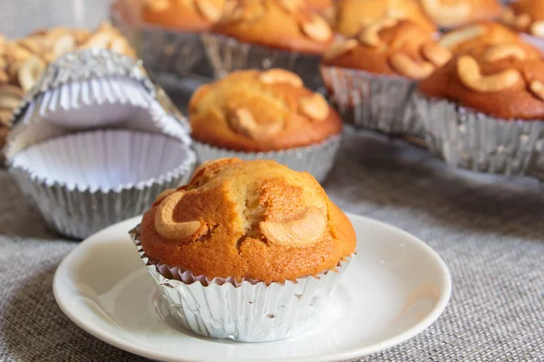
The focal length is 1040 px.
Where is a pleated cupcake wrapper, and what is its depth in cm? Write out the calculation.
Pixel: (243, 302)
Edges: (161, 295), (323, 308)
Size in pixels = sqrt((323 - 161)^2 + (308 - 295)^2) = 163 px
Real size: about 5.2 cm
Distance from the camera = focal length * real size / size in pixels = 1040 * 5.2 / 163 = 33.2 cm
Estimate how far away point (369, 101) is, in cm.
53.6
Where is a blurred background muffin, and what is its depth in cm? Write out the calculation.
Pixel: (265, 121)
Edges: (189, 107), (339, 134)
Size in pixels = sqrt((339 - 189)^2 + (134 - 107)^2) = 152 px
Real size: about 7.2 cm
Distance from the camera = focal length * real size / size in pixels = 1040 * 7.2 / 152 = 49.3 cm
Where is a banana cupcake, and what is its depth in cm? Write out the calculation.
Pixel: (245, 249)
Edges: (138, 247), (354, 251)
Size in pixels = sqrt((354 - 138)^2 + (251 - 247)^2) = 216 px
Real size: about 7.0 cm
Distance from the camera = focal length * real size / size in pixels = 1040 * 7.0 / 216 = 33.7 cm
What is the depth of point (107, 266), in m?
0.372
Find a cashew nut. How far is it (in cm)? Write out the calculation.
Pixel: (296, 229)
Edges: (265, 235), (326, 223)
Size in pixels = sqrt((326 - 265)^2 + (235 - 223)^2) = 62 px
Real size: about 2.0 cm
Distance from the camera = focal length * real size / size in pixels = 1040 * 2.0 / 62 = 33.5 cm
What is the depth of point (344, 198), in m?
0.495
